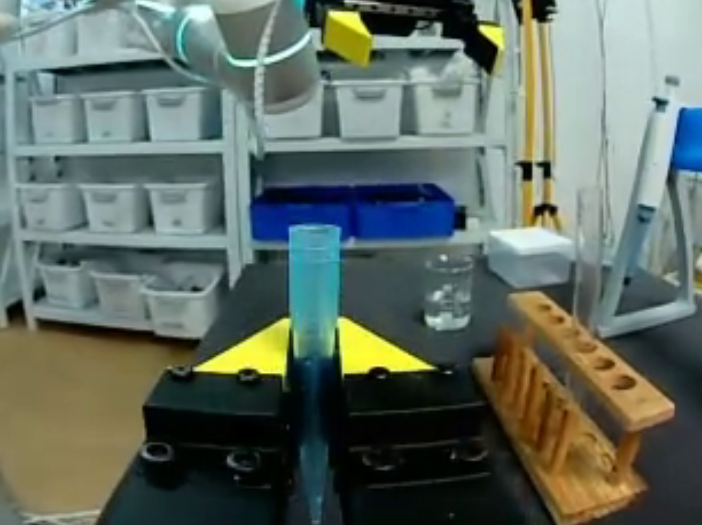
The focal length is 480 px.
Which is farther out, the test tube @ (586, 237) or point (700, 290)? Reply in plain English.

Comparing point (700, 290) and the test tube @ (586, 237), the more distant object is point (700, 290).

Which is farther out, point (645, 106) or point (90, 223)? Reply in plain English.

Comparing point (90, 223) and point (645, 106), the more distant object is point (645, 106).

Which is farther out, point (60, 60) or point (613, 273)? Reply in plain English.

Comparing point (613, 273) and point (60, 60), the more distant object is point (60, 60).

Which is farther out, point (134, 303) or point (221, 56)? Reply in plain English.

Comparing point (221, 56) and point (134, 303), the more distant object is point (134, 303).

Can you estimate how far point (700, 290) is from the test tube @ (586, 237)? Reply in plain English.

Measured in 3D, the distance from the test tube @ (586, 237) to point (700, 290) is 2.16 m.

